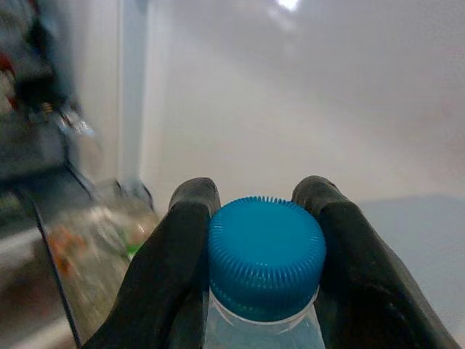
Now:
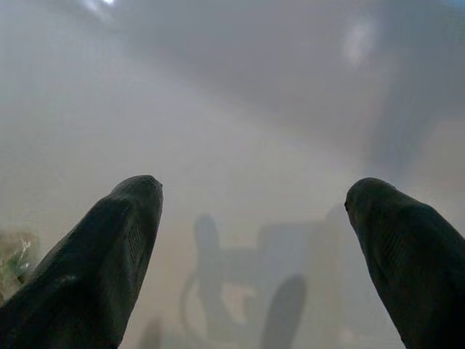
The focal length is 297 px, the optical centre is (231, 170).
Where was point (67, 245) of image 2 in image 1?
on the gripper
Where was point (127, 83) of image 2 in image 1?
[308, 75]
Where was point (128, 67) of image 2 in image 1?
[311, 58]
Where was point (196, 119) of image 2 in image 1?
[392, 109]
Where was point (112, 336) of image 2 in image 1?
on the gripper
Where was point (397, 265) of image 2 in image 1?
on the gripper
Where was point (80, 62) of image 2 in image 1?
[257, 58]
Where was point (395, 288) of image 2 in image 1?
on the gripper
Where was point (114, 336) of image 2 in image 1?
on the gripper
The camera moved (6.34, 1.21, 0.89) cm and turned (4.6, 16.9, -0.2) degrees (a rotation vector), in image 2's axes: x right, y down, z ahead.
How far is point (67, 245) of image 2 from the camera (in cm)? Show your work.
Same point in image 1: it moves with the camera, so can't triangulate
Depth ≈ 6.2 cm
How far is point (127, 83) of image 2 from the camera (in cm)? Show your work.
Same point in image 1: (308, 75)
Lens distortion: small
Corrected for the turn = (308, 75) rotated by (-4.6, -16.9, 0.2) degrees = (218, 103)
Parallax in x = 218 − 127 = 91 px
Pixels from centre = 218 − 231 = -13 px
Depth = (focal length × move right − pixels from centre × move ahead) ÷ parallax = (297 × 6.34 − (-13) × 0.89) ÷ 91 = (1882.98 − (-11.57)) ÷ 91 = 1894.55 ÷ 91 = 20.8 cm
